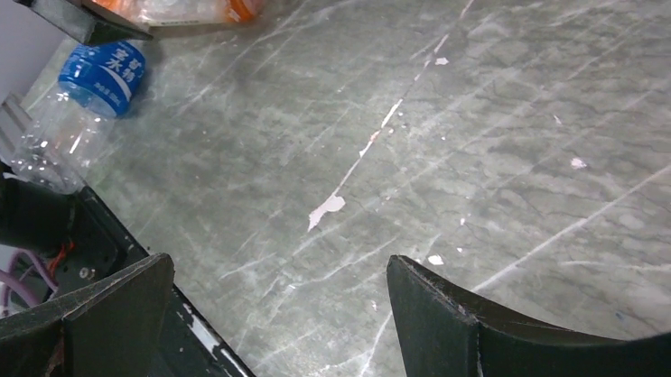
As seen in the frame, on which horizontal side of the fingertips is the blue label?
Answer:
left
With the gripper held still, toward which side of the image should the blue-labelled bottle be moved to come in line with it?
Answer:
right
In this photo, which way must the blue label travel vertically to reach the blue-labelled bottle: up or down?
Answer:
down
